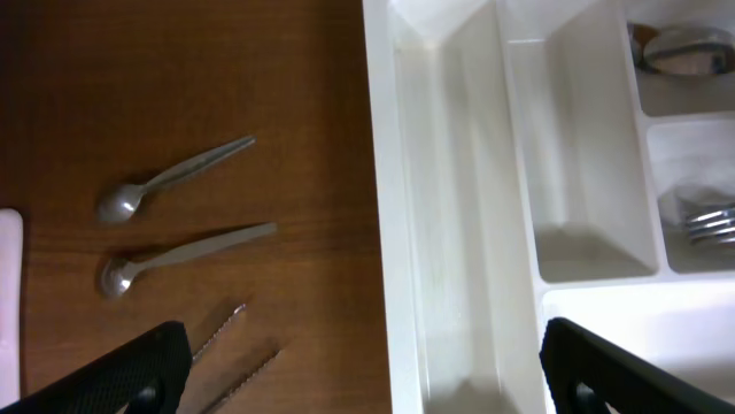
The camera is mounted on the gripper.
Operator: If this photo were printed across a two-page spread, which page would the pale white plastic handle at pixel (12, 222) be on, right or left?
Robot: left
Operator: In an upside-down mirrored copy of this picture, flipped only top to bottom, which half holds the spoon at pixel (116, 208): left or right?
Robot: left
Operator: Seen from the wrist camera, if the arm fetches the pale white plastic handle at pixel (12, 222) and brings it back to the gripper's starting point, is the trip back a move to the left?
Robot: no
Operator: If this image were rotated 180 degrees, which side of the gripper would the spoon at pixel (116, 208) be on, right or left?
Robot: right
